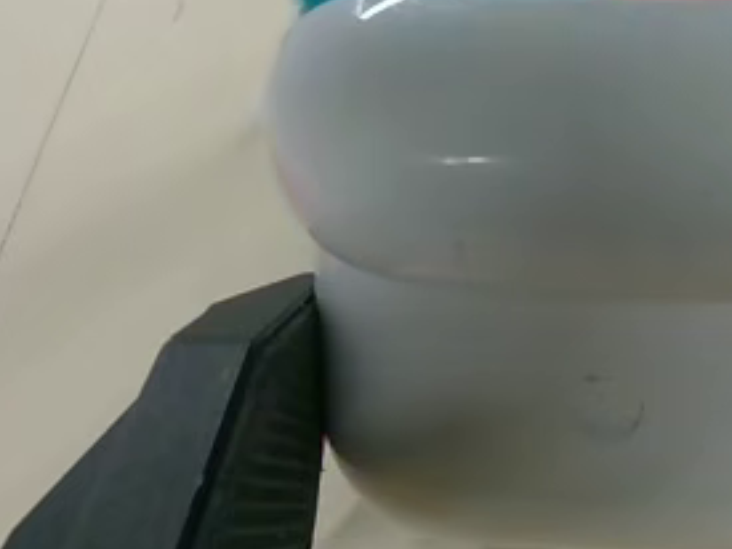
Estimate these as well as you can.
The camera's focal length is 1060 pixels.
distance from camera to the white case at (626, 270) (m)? 0.08 m.
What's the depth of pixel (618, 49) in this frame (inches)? 3 in.
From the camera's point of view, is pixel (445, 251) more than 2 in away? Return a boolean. True
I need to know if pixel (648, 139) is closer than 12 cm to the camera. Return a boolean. True
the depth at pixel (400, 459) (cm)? 9 cm.
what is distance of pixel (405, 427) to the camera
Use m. 0.09 m.
